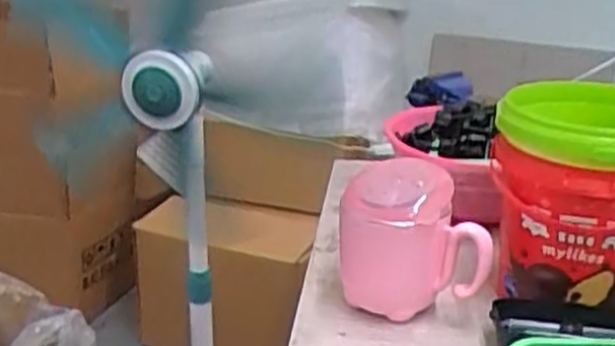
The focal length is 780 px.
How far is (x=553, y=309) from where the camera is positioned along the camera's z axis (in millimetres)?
531

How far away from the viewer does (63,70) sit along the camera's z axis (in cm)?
167.0

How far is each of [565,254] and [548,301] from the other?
4.0 centimetres

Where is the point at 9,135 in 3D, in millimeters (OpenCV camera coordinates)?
(-627, -79, 1670)

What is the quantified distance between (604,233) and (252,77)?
150.4cm

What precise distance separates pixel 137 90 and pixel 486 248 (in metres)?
0.644

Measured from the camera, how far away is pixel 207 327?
128.1cm

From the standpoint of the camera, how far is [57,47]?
166.4 cm

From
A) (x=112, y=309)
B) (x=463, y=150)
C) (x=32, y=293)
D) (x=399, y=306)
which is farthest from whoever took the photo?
(x=112, y=309)

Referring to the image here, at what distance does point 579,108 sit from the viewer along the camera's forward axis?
601 millimetres

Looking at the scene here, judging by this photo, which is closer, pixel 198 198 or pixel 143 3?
pixel 143 3

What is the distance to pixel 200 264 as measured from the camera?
1.215m

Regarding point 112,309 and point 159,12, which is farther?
point 112,309

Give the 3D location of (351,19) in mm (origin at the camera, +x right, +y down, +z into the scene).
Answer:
(93, -321, 1629)

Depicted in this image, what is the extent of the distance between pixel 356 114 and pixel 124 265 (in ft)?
2.605

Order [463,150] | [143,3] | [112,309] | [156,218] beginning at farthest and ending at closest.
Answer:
[112,309] → [156,218] → [143,3] → [463,150]

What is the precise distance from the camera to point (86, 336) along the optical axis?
112.3 centimetres

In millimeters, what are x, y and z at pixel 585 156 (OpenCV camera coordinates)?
(175, -10, 486)

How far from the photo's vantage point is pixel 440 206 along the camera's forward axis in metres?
0.535

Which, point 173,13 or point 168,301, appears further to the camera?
point 168,301

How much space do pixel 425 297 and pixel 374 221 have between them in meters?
0.075

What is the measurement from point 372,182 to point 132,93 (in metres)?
0.594

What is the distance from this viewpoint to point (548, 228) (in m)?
0.525
